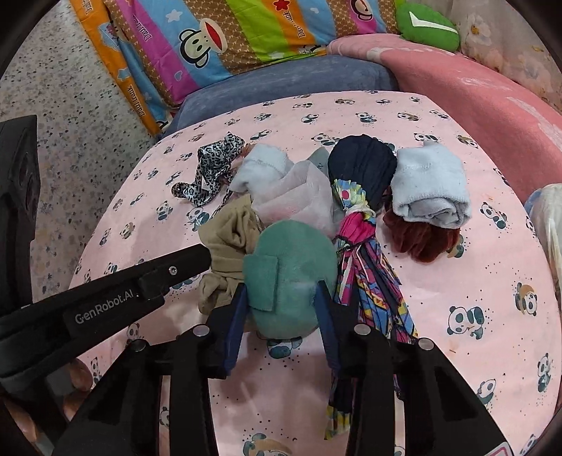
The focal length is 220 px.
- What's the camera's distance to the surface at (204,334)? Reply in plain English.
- 2.9 in or so.
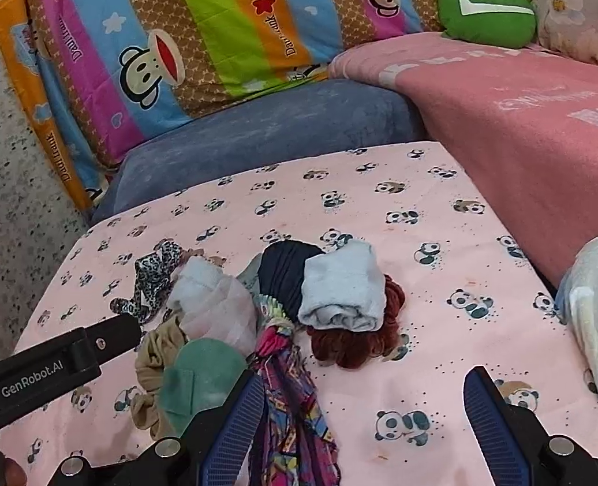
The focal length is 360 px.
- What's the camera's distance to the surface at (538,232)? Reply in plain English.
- 18.3 in or so.
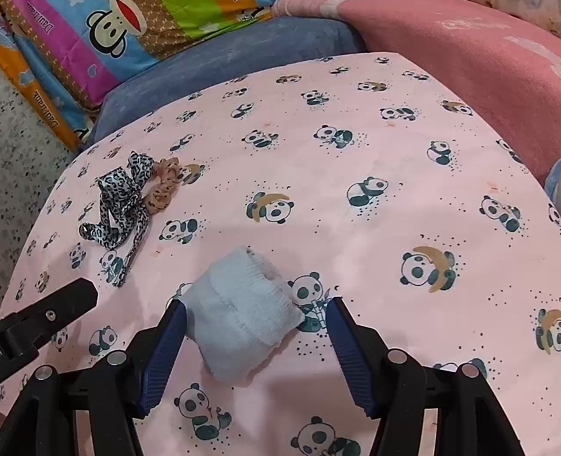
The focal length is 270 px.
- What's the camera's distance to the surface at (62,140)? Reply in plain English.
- 24.5 in or so.
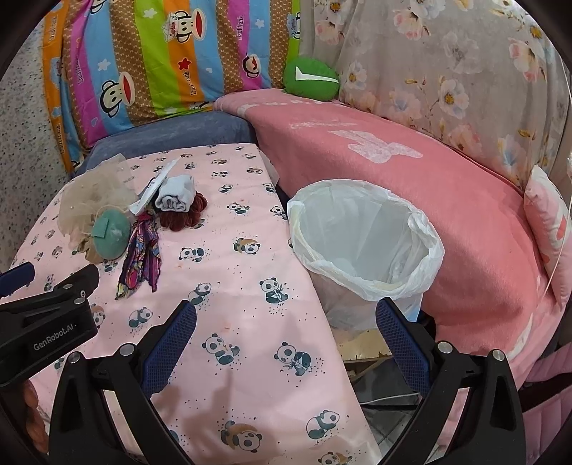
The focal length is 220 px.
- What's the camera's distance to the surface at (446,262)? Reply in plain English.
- 13.0 in or so.
